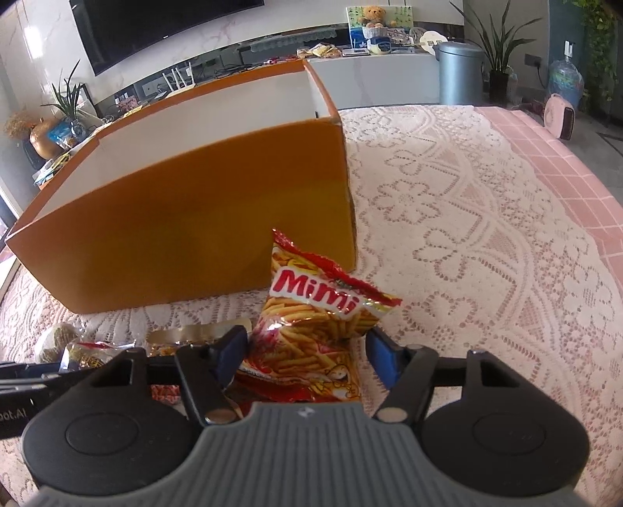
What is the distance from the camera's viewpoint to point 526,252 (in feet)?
0.61

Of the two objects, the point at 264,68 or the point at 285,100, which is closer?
the point at 264,68

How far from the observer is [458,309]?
171 mm

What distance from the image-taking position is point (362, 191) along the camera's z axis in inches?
10.44

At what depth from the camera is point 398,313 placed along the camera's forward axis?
0.585 feet

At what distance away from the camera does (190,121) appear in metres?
0.29

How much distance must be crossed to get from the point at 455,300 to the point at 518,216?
0.12 metres

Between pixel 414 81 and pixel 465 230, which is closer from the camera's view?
pixel 465 230

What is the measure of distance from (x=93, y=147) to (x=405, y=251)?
15.04 inches

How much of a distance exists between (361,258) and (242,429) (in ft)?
0.56

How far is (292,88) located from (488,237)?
0.25 m

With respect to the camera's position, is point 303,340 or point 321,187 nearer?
point 303,340

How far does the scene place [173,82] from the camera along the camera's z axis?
140.4 centimetres

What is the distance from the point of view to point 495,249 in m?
0.19

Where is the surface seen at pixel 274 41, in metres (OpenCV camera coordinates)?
(-0.208, -1.305, 1.336)

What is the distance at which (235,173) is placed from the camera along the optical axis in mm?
138

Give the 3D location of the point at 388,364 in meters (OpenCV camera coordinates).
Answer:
(0.029, 0.038, 0.103)
